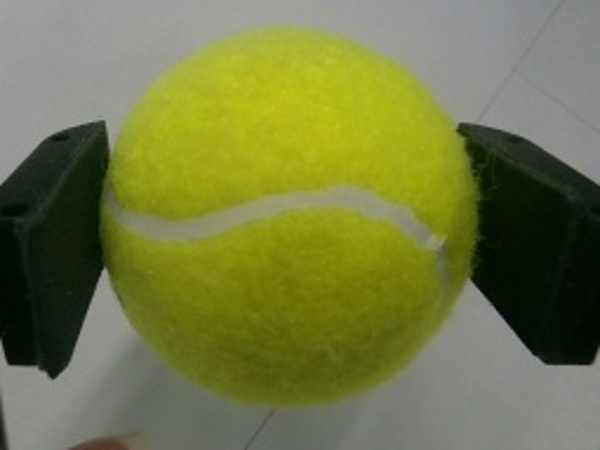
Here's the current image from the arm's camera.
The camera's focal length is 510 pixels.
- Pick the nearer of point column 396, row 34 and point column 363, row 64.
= point column 363, row 64
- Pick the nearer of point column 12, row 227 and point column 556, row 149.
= point column 12, row 227
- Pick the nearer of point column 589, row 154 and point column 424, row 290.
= point column 424, row 290
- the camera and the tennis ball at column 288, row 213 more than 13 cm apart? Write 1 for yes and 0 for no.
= 0
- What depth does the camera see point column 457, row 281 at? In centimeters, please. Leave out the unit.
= 9.5
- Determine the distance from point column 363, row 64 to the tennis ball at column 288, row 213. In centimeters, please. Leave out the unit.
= 3.2
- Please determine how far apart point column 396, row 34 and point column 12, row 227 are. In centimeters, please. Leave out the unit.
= 18.1
